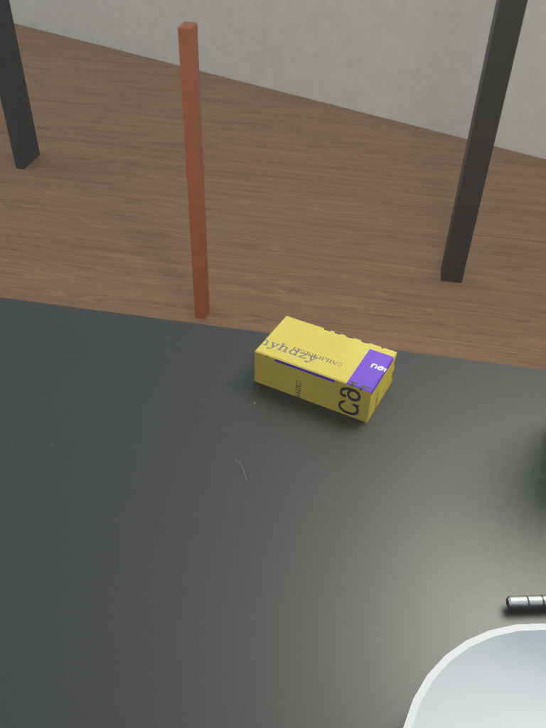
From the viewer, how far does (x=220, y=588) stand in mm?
351

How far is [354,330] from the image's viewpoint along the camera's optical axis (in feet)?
6.79

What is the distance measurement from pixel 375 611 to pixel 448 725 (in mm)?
66

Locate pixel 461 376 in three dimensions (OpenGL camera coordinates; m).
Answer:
(0.132, -0.009, -0.483)

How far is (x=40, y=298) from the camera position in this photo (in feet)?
7.09

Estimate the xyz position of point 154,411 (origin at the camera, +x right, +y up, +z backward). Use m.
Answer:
(-0.077, -0.031, -0.448)

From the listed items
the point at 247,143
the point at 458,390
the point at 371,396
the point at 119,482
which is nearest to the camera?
the point at 119,482

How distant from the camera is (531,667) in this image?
0.31 m

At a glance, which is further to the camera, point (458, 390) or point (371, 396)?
point (458, 390)

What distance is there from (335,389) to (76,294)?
187.4 centimetres

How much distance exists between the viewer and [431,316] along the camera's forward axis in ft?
6.99

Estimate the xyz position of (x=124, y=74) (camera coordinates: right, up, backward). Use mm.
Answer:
(-823, 1609, -3843)

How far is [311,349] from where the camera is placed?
0.46 meters

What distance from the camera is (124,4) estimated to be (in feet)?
13.08

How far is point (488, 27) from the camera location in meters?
2.93

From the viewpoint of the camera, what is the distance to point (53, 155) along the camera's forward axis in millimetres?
2988

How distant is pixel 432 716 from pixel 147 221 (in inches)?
95.51

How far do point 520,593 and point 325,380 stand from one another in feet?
0.55

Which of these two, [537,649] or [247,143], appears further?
[247,143]

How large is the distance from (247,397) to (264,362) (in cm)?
2.6

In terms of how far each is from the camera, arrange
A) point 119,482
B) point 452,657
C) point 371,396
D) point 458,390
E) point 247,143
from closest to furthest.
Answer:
point 452,657, point 119,482, point 371,396, point 458,390, point 247,143

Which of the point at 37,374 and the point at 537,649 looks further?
the point at 37,374

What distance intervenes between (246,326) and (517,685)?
1.79 metres
